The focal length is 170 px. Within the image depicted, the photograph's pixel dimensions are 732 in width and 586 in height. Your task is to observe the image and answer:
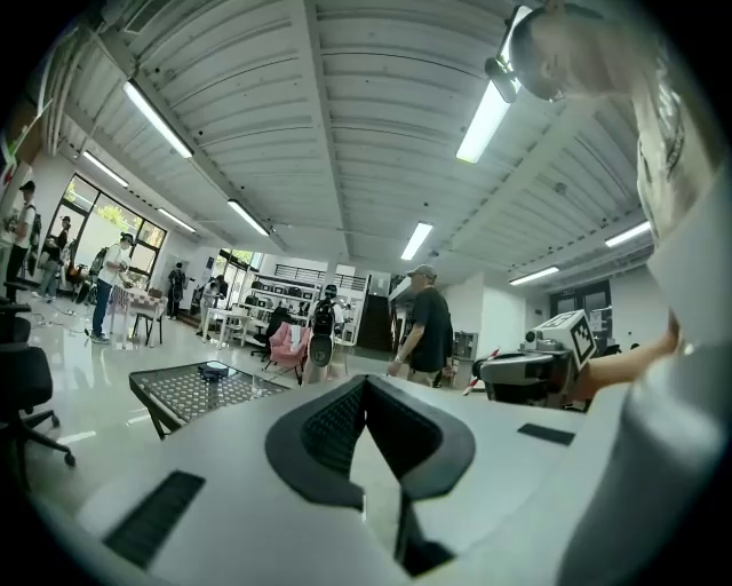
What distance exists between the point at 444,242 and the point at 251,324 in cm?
482.4

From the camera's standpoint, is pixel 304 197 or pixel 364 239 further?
pixel 364 239

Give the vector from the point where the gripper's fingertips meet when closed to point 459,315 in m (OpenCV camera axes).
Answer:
(2.506, 0.584, 4.166)

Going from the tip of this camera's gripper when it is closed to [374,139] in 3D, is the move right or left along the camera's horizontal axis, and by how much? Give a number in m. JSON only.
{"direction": "right", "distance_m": 0.088}

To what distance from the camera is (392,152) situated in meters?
1.563

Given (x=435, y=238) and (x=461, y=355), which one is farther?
(x=461, y=355)

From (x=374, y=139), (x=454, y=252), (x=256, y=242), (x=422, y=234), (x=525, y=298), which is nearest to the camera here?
(x=374, y=139)

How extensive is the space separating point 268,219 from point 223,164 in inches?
61.23

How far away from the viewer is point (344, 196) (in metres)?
2.395

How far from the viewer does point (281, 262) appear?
530.3 centimetres

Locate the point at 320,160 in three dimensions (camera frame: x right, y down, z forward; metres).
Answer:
(-0.543, -1.607, 1.796)

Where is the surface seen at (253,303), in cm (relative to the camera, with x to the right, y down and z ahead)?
(-295.9, 32.7, 412.0)

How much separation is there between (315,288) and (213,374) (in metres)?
3.500

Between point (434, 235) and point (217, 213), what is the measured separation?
4778mm

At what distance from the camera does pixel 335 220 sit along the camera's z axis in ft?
10.166

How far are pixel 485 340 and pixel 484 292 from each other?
109.9 centimetres

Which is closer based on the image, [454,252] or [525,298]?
[454,252]

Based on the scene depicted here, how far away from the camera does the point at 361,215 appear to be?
2.820 metres

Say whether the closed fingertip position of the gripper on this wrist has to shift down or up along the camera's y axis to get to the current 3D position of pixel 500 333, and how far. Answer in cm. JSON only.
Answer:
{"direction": "down", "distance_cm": 93.4}

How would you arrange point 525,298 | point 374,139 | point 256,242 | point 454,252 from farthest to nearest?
point 256,242
point 525,298
point 454,252
point 374,139

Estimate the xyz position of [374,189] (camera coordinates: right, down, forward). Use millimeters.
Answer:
(130, -1406, 2177)

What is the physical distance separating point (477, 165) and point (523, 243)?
77.80 inches

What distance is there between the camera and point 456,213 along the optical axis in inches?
89.63

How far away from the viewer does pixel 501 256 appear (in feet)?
9.986

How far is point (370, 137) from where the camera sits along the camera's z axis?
1422mm

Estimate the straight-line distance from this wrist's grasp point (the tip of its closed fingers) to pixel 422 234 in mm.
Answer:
2464

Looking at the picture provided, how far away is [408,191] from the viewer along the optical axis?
2.093 metres
